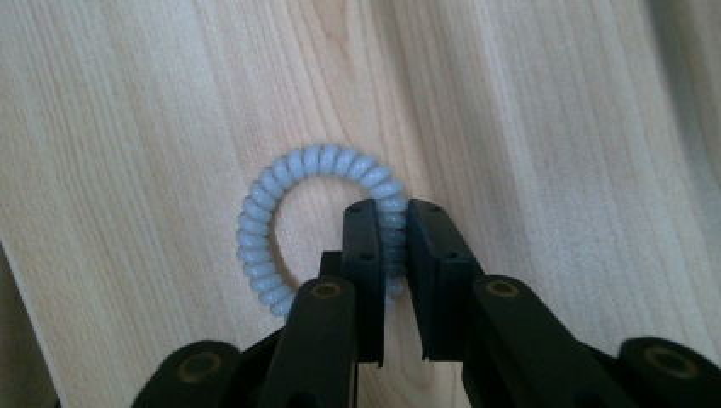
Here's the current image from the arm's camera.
lens-to-surface at (269,259) distance (cm):
10.8
deeper of the surface at (703,135) and the surface at (363,242):
surface at (703,135)
sensor-to-surface at (262,323) distance (cm):
11.4
camera-to-surface at (22,237) distance (cm):
11.6
